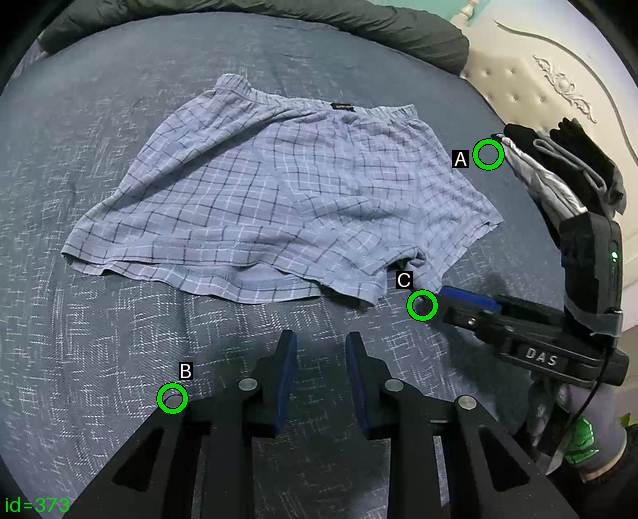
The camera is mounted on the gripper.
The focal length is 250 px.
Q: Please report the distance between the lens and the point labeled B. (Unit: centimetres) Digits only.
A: 6.3
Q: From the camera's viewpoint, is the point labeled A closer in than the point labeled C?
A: no
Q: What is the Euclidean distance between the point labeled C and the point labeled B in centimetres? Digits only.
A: 16.6
